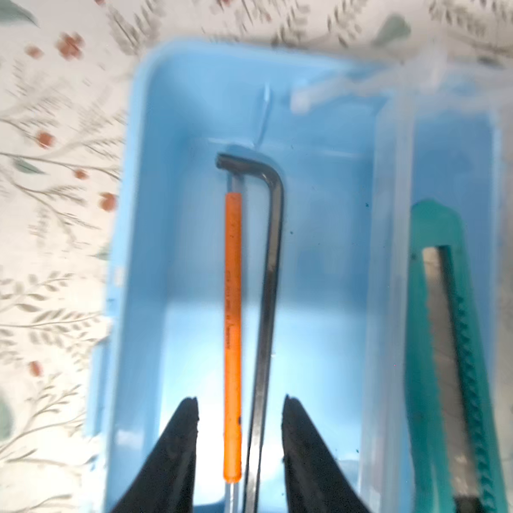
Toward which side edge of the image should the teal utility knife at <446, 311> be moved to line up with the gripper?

left

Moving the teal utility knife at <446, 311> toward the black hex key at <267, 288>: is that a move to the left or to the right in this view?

left

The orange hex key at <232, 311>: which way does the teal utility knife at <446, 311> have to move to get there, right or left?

left

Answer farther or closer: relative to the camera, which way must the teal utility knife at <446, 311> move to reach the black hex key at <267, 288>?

farther

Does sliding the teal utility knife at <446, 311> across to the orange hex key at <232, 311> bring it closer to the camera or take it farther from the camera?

farther

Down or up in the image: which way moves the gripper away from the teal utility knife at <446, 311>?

down

